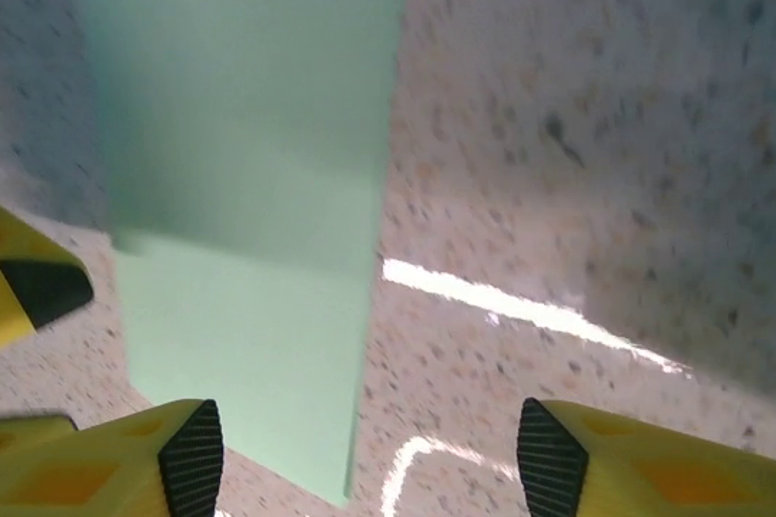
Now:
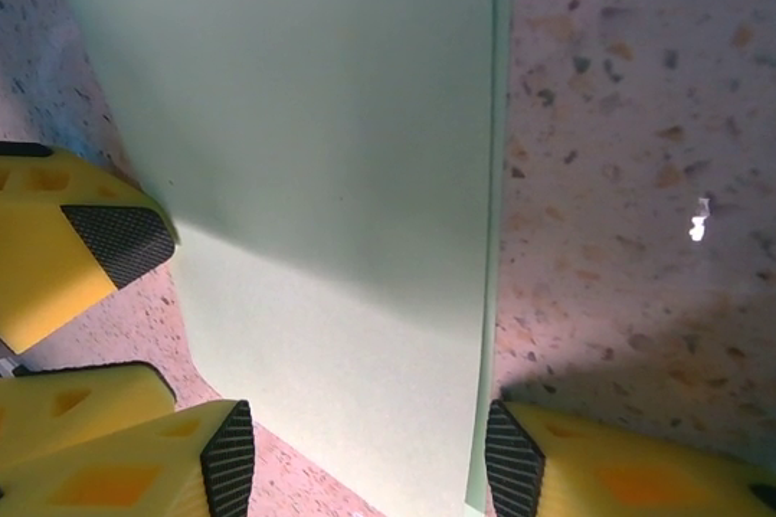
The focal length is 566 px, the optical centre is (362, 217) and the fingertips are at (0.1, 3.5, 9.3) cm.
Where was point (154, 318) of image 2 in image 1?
[93, 349]
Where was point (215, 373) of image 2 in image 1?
[151, 393]
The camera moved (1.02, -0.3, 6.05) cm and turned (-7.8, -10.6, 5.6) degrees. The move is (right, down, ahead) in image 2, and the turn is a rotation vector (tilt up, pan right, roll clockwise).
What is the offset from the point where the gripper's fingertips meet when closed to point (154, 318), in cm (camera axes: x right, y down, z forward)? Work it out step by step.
In image 1: (93, 349)
Lens distortion: small
With the camera's turn undone = (93, 349) rotated by (7.8, 10.6, -5.6) degrees = (226, 282)
Parallax in x = 226 - 154 = 72 px
Pixels from centre = 226 - 362 = -136 px
Depth = (focal length * move right - pixels from centre * move ahead) / parallax = (566 * 1.02 - (-136) * 6.05) / 72 = (577.32 - (-822.8)) / 72 = 1400.12 / 72 = 19.4 cm
Right of the camera = (x - centre x) * depth / focal length = (154 - 362) * 19.4 / 566 = -7.1 cm
Down from the camera = (y - centre y) * depth / focal length = (318 - 217) * 19.4 / 566 = 3.5 cm
Offset = (right, down, depth) - fingertips = (-7.1, 3.5, 19.4) - (0.1, 3.5, 9.3) = (-7.2, 0.0, 10.1) cm
Between the fingers? no
